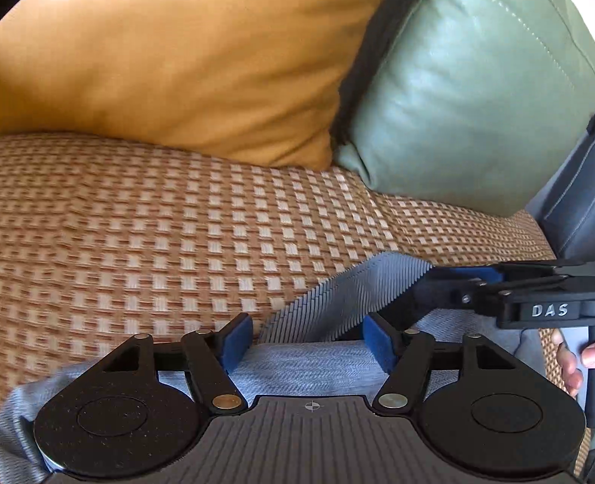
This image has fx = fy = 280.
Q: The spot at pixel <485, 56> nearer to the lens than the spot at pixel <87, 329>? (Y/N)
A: N.
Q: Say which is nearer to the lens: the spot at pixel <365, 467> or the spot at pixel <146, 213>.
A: The spot at pixel <365, 467>.
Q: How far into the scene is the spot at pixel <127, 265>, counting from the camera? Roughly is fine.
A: Approx. 17 centimetres.
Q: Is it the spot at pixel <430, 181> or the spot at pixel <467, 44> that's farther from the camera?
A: The spot at pixel <430, 181>.
